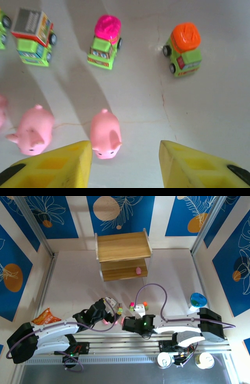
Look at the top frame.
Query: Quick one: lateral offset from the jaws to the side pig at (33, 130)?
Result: 8.7 cm left
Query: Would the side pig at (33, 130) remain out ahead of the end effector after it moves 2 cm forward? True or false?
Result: true
